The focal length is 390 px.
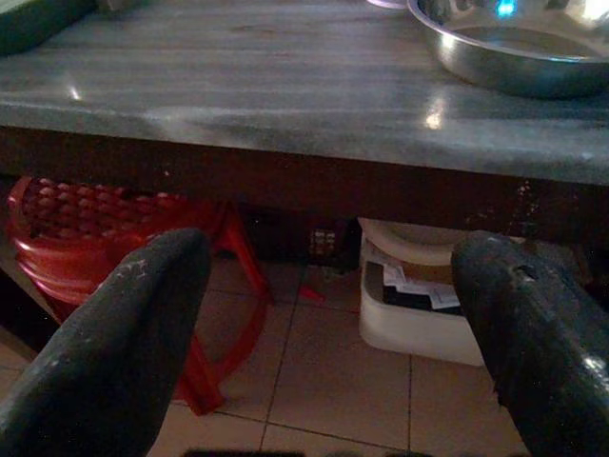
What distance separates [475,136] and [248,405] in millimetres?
734

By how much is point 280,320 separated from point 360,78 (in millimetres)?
714

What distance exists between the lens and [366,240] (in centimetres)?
74.6

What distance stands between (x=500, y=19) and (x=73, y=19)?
1.084 ft

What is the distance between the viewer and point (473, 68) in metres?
0.212

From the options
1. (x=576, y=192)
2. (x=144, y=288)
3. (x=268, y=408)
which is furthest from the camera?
(x=268, y=408)

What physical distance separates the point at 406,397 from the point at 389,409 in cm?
4.3

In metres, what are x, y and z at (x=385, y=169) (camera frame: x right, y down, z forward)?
(0.042, -0.032, 0.212)

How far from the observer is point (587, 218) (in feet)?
0.684

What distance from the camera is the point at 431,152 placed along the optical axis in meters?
0.198

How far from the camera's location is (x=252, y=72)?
0.786 feet

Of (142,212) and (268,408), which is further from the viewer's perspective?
(268,408)

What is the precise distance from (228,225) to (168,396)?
62.4 centimetres

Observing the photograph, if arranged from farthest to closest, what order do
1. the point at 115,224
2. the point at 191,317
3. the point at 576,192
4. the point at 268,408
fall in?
the point at 268,408 > the point at 115,224 > the point at 576,192 > the point at 191,317

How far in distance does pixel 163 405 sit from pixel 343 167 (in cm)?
16.6

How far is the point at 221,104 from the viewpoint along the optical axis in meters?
0.217

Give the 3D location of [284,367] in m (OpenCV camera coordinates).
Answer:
(-0.051, 0.295, 0.815)

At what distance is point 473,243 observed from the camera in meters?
0.094

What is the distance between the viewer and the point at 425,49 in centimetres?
25.9

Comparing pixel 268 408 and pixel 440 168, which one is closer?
pixel 440 168

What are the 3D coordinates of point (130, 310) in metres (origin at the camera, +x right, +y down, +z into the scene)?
(-0.029, 0.014, 0.063)

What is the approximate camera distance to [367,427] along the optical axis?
751 millimetres
